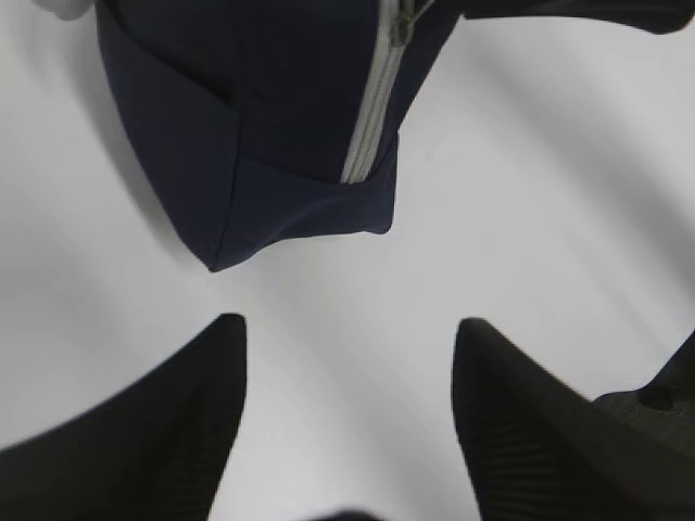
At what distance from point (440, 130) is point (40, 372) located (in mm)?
358

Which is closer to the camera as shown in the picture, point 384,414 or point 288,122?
point 288,122

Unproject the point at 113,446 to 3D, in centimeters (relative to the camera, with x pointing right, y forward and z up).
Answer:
(-2.9, 6.7, -2.6)

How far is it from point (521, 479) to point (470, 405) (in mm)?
27

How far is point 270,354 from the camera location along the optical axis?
14.94 inches

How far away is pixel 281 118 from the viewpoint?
0.228 metres

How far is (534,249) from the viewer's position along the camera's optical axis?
46.8 cm

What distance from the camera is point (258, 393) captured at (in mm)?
370

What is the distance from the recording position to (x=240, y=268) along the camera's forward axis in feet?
1.284

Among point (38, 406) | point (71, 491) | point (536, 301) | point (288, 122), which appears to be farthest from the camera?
point (536, 301)

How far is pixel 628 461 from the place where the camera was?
6.7 centimetres

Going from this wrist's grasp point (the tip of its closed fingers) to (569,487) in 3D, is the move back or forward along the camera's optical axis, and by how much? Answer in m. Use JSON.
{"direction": "back", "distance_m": 0.055}

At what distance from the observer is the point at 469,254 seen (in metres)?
0.449

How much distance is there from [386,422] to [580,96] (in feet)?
1.234

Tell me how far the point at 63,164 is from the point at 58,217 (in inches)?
1.57

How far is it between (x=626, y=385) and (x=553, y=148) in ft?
0.723

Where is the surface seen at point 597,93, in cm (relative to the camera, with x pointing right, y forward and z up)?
(25.3, 54.6, 15.1)

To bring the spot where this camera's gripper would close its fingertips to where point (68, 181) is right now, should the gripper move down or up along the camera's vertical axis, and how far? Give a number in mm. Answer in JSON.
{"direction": "up", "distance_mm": 74}

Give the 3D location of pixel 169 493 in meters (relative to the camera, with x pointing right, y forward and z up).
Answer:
(-0.023, 0.071, -0.033)

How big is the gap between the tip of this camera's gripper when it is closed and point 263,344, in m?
0.270

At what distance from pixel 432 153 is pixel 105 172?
263 mm

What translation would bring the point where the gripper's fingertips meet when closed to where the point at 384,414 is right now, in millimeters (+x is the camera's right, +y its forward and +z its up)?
(25, 268, -93)

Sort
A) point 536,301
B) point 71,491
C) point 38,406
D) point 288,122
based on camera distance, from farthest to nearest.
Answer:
point 536,301 → point 38,406 → point 288,122 → point 71,491

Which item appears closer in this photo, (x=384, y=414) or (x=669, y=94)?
(x=384, y=414)

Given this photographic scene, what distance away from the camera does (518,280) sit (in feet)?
1.489

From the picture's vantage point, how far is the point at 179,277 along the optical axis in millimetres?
378
